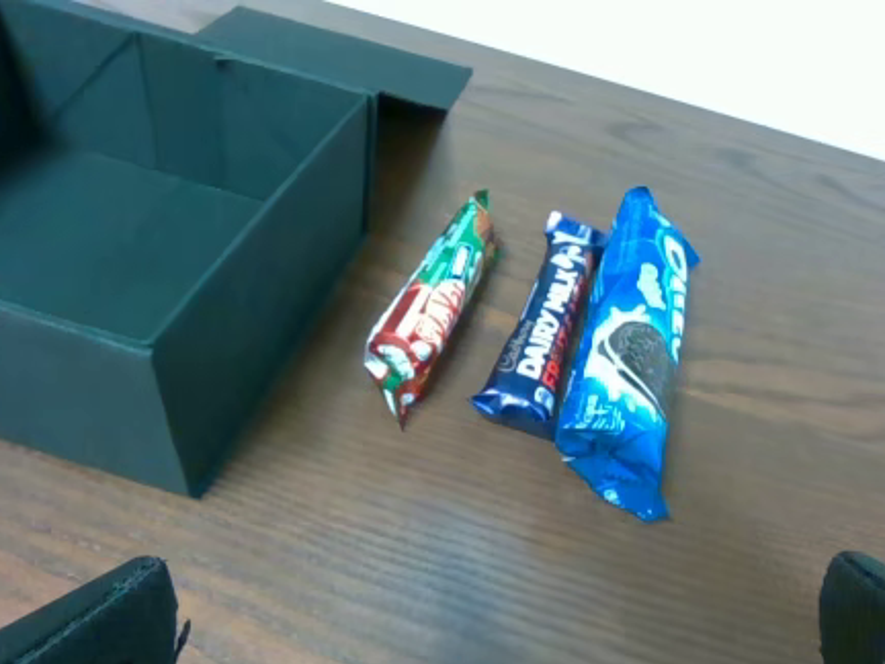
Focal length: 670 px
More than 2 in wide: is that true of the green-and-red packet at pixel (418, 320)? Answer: No.
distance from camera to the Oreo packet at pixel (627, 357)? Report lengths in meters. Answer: ~0.270 m.
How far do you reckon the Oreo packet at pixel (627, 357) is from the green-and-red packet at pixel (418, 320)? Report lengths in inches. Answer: ~3.5 in.
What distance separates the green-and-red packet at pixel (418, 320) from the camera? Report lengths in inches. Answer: ~11.3 in.
